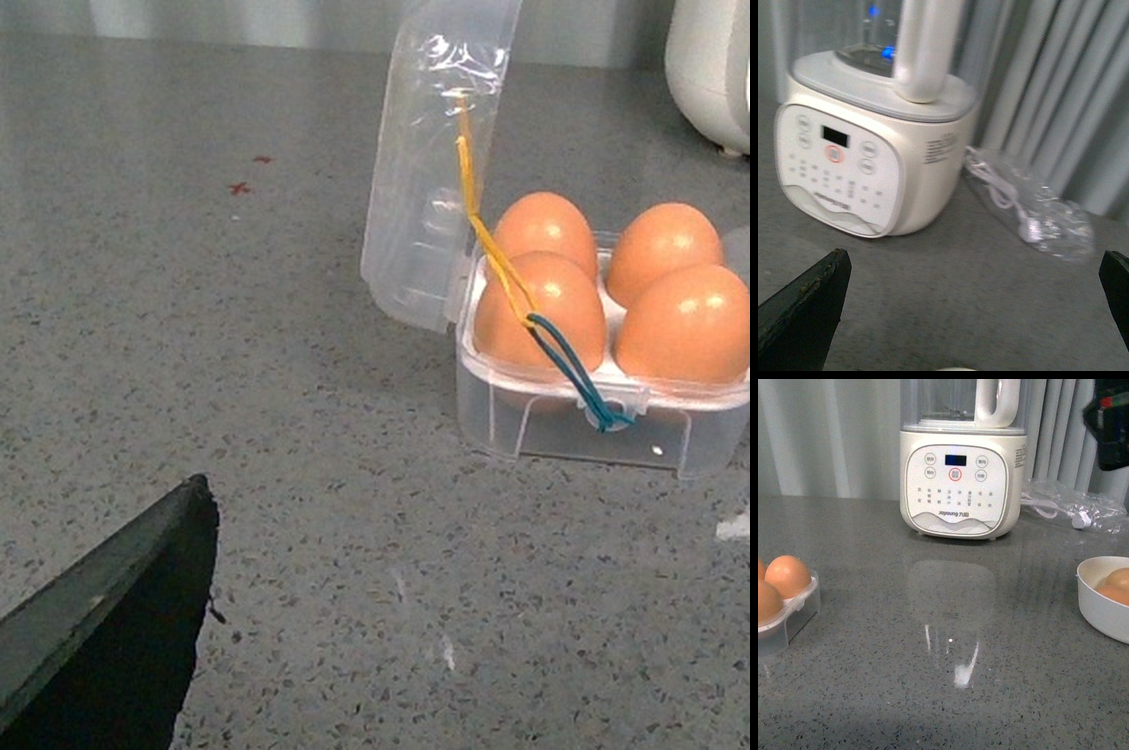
(1) Along the approach axis only, how far from the fingertips to the egg at 686,324, in centimeters? Number only.
Solution: 12.3
(2) How far is the box at 614,417 from where the fingertips are, in centimeters? Number only.
Solution: 13.3
(3) Compared with the jaws, is the egg at 686,324 on the left or the right?
Solution: right
